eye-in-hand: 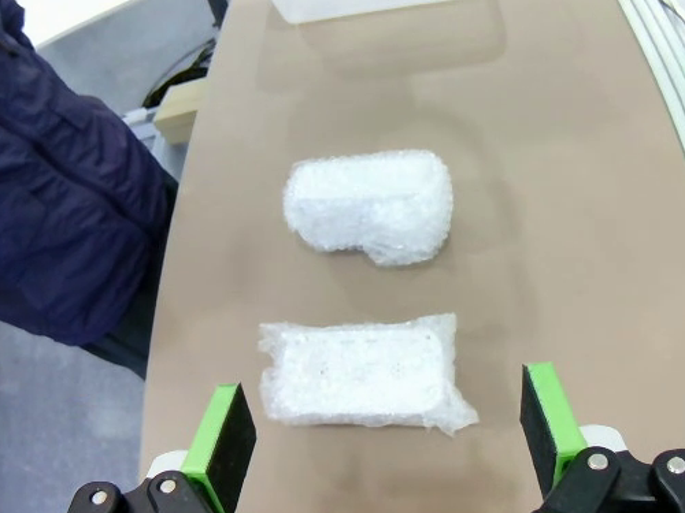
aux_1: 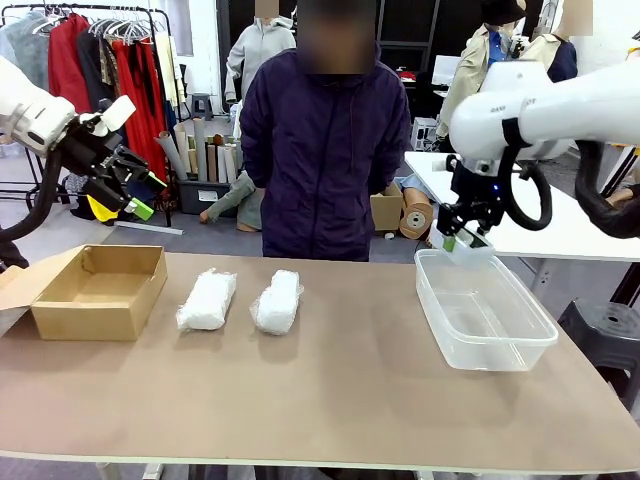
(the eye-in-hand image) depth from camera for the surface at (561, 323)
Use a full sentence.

The surface at (561, 323) has a depth from the camera of 419 millimeters.

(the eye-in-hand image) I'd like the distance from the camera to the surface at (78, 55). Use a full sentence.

The range from the camera to the surface at (78, 55) is 2583 millimeters.

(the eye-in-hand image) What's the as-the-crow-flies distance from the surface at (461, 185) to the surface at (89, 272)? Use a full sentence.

The surface at (461, 185) and the surface at (89, 272) sit about 456 millimeters from each other.

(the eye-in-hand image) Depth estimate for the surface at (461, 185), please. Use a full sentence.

Relative to the camera, the surface at (461, 185) sits at a depth of 503 millimeters.

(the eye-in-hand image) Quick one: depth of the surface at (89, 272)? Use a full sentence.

By my estimate, the surface at (89, 272) is 571 millimeters from the camera.

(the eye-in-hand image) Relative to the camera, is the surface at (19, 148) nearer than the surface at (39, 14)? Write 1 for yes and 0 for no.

1

